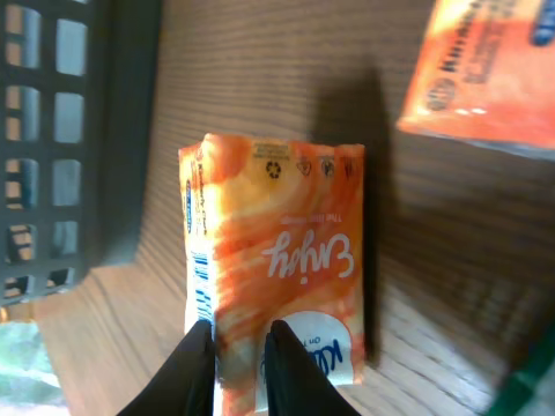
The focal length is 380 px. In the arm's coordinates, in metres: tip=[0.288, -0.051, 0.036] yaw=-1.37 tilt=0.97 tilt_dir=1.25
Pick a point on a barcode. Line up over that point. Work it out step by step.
Barcode: at (200, 258)
Going straight down, the gripper lands at: (231, 341)
Offset right in the image ≈ -0.003 m
Offset up in the image ≈ 0.022 m
Image right, in the arm's axes = (cos(yaw), sin(yaw)) = (cos(-1.37), sin(-1.37)) = (0.199, -0.980)
Image up, in the arm's axes = (-sin(yaw), cos(yaw)) = (0.980, 0.199)
Move = offset right · image right + offset up · image up = -0.003 · (0.199, -0.980) + 0.022 · (0.980, 0.199) = (0.021, 0.007) m
New position = tip + move = (0.288, -0.051) + (0.021, 0.007) = (0.309, -0.044) m
Length of the move = √(0.021² + 0.007²) = 0.022 m
Lined up already (within 0.02 m)? 0.022 ≥ 0.02, so no
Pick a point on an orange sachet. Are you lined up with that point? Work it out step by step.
Orange sachet: at (272, 191)
Going straight down, the gripper lands at: (231, 341)
Offset right in the image ≈ 0.008 m
Offset up in the image ≈ 0.038 m
Image right, in the arm's axes = (cos(yaw), sin(yaw)) = (cos(-1.37), sin(-1.37)) = (0.199, -0.980)
Image up, in the arm's axes = (-sin(yaw), cos(yaw)) = (0.980, 0.199)
Move = offset right · image right + offset up · image up = 0.008 · (0.199, -0.980) + 0.038 · (0.980, 0.199) = (0.039, 0.000) m
New position = tip + move = (0.288, -0.051) + (0.039, 0.000) = (0.327, -0.051) m
Length of the move = √(0.039² + 0.000²) = 0.039 m
Lined up (within 0.02 m)? 0.039 ≥ 0.02, so no
